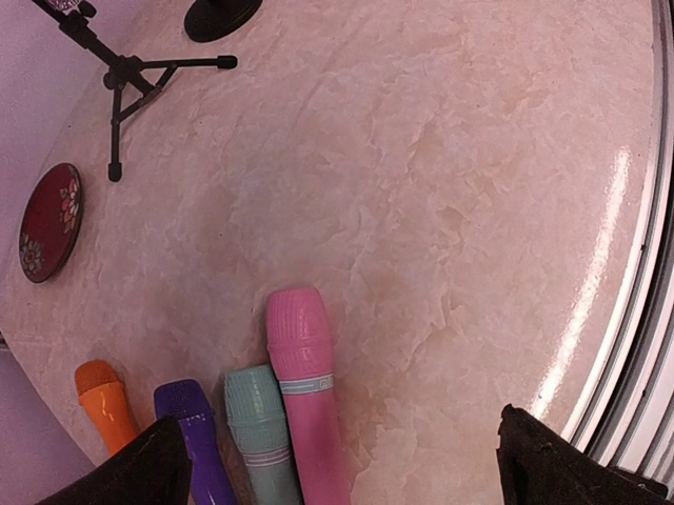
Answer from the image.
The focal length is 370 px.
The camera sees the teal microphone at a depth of 22.8 cm.
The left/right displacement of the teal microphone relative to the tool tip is 5.5 cm to the left.
